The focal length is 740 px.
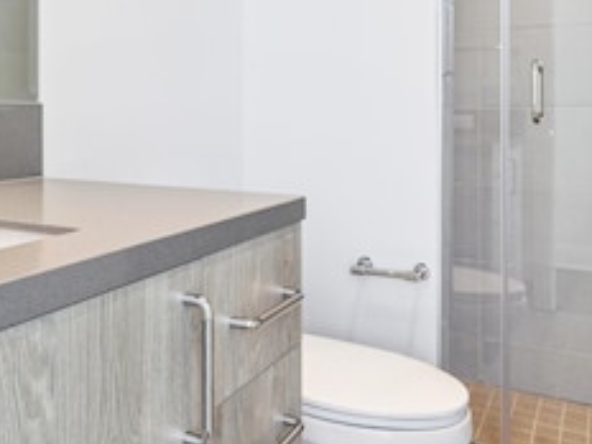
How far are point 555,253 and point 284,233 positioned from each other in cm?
153

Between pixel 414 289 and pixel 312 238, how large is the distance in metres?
0.31

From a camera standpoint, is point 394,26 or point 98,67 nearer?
point 98,67

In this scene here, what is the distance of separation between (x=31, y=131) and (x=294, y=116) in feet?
2.99

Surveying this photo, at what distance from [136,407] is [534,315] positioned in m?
1.83

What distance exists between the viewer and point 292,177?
2180 mm

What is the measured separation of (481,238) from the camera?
7.32ft

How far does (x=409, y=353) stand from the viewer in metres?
2.12

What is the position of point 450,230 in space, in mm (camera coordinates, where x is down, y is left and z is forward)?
(12, -416, 2115)

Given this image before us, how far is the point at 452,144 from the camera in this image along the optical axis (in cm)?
210

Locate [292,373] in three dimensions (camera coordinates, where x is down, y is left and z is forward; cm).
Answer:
(22, 1, 115)

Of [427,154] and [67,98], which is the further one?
[427,154]

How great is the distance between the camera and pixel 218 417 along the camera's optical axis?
92cm

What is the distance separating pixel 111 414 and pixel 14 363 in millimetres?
145

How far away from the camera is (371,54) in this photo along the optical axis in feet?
6.69

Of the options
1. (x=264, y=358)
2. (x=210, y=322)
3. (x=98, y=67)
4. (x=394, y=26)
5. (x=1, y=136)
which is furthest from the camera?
(x=394, y=26)

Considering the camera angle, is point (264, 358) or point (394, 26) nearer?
point (264, 358)

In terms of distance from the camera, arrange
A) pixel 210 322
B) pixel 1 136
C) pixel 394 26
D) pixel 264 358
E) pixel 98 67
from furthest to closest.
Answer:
pixel 394 26, pixel 98 67, pixel 1 136, pixel 264 358, pixel 210 322

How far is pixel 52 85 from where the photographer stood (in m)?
1.48

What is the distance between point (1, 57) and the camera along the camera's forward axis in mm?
1368

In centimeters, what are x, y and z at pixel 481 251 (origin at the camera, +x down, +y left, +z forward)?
(7, -52, 223)

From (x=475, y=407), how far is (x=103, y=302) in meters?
1.58

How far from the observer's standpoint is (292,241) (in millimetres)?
1126
